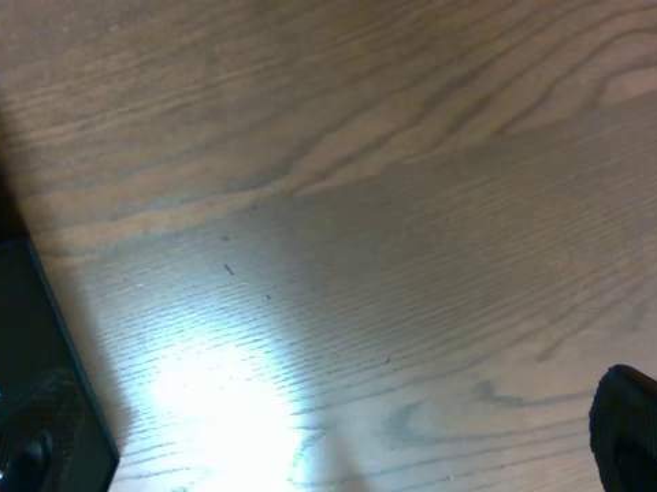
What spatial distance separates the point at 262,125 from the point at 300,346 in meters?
0.161

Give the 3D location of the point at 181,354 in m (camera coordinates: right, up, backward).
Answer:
(-0.107, -0.079, -0.314)

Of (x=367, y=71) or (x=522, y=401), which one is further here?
(x=522, y=401)

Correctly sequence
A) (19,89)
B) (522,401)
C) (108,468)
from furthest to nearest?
(522,401) > (108,468) > (19,89)

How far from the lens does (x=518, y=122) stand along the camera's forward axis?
0.325m

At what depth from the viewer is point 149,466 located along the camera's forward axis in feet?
1.072

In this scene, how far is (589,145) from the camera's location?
1.111 feet

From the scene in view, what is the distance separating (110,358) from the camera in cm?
30.5

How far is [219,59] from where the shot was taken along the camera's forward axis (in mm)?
281

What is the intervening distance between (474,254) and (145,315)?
24.3 cm

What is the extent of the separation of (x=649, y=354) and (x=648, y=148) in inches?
6.63

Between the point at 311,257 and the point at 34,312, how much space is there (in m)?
0.187

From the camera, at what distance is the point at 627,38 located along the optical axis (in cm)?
32.8

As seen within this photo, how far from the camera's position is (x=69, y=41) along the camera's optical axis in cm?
26.3

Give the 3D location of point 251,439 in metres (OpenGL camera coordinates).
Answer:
(-0.060, -0.149, -0.337)

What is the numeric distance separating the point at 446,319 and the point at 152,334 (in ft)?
0.716

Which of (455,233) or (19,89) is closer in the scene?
(19,89)

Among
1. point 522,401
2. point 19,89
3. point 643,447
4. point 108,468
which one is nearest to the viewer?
point 643,447

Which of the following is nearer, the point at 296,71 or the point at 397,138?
the point at 296,71

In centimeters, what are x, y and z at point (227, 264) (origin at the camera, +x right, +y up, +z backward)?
(-7.1, -1.3, -30.7)

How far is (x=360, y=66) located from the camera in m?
0.298

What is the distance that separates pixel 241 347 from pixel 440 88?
23.0cm

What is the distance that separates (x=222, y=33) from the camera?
279 mm
